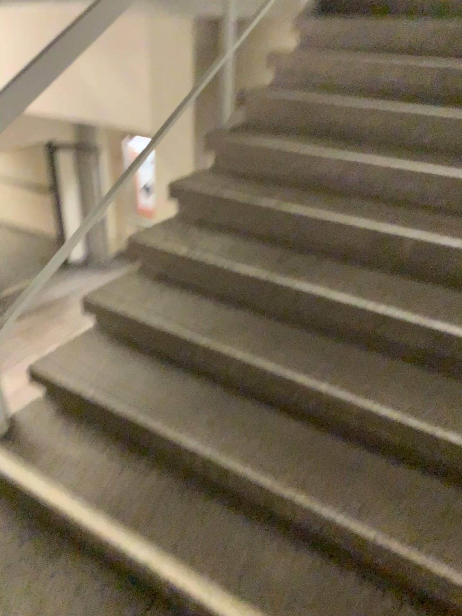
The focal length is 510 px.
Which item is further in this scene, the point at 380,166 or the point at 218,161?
the point at 218,161

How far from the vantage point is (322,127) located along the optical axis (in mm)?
2309

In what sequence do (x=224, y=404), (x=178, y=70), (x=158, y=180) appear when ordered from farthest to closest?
(x=158, y=180)
(x=178, y=70)
(x=224, y=404)

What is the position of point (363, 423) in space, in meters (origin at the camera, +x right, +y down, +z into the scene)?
(0.40, 0.37, 1.54)

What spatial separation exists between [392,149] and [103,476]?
168cm

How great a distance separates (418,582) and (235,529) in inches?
19.1

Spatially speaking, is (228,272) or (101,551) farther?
(228,272)

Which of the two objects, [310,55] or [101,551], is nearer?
[101,551]

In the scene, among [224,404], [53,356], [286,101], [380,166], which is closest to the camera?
[224,404]

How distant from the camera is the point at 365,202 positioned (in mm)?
2037

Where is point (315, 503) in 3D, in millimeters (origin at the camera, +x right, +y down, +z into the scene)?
(232, 549, 1383)

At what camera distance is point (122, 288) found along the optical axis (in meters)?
2.06

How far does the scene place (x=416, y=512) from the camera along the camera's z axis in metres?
1.33

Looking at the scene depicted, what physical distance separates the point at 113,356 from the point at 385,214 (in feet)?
3.87

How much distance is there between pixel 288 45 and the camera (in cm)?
310

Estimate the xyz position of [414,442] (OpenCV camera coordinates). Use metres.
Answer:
(0.53, 0.41, 1.46)

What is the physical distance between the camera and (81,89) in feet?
13.9

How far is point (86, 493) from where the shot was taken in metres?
1.60

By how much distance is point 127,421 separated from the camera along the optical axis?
1.65m

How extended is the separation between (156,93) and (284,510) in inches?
117

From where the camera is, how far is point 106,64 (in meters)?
4.14

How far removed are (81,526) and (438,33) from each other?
258cm

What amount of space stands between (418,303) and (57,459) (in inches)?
51.0
